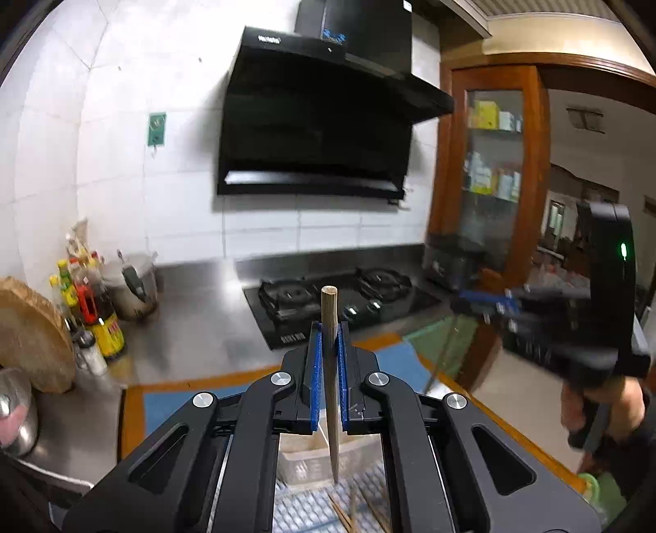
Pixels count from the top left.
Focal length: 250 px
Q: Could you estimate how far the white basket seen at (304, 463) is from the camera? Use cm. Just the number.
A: 25.2
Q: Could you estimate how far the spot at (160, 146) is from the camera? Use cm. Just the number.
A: 70.4
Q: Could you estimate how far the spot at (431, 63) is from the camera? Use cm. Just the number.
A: 109.8
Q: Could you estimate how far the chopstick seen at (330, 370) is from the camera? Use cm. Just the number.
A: 11.2
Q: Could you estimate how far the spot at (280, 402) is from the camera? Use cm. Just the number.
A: 7.1
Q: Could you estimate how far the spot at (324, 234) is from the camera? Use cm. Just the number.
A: 117.5
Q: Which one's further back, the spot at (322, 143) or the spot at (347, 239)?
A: spot at (347, 239)
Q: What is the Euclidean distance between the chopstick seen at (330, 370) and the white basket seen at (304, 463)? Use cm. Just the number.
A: 25.3
